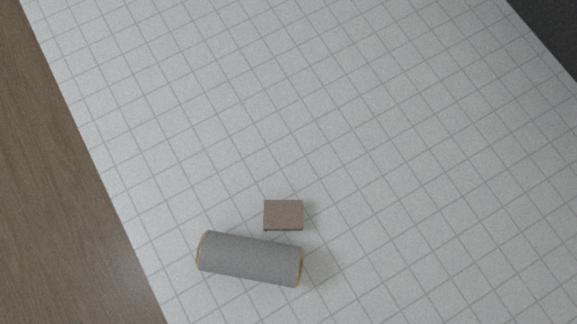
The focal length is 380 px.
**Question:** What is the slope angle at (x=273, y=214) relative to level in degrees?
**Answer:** around 0°

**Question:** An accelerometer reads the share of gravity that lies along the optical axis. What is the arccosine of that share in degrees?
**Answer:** around 16°

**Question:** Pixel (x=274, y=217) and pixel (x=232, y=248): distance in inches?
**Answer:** around 3.0 in

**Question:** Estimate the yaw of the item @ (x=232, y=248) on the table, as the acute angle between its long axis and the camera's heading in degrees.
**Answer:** around 82°

